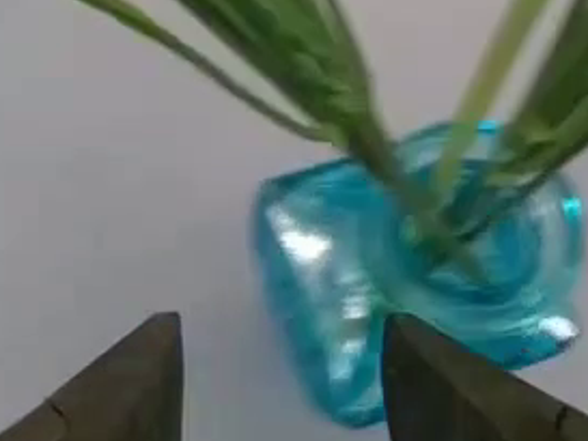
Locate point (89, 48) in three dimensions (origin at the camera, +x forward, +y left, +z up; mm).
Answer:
(272, 82, 69)

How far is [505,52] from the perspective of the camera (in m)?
0.303

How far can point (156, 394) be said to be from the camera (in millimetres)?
76

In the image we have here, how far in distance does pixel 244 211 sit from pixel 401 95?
8.2cm

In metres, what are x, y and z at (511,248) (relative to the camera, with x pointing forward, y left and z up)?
(0.160, -0.048, -0.006)

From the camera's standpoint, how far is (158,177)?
0.262m

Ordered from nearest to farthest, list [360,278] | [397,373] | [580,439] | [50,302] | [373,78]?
[580,439] → [397,373] → [360,278] → [50,302] → [373,78]

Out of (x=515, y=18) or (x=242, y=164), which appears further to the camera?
(x=515, y=18)

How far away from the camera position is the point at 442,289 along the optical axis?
16.0 centimetres

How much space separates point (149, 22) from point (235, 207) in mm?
86

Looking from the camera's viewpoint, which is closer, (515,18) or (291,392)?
(291,392)

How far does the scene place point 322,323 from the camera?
0.533ft

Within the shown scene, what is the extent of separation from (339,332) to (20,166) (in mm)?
153

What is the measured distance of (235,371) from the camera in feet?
0.810

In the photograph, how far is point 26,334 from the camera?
0.237m

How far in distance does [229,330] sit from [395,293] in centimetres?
10.3

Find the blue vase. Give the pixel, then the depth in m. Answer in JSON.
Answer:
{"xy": [427, 267], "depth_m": 0.161}

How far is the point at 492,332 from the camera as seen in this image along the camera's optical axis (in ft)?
0.528
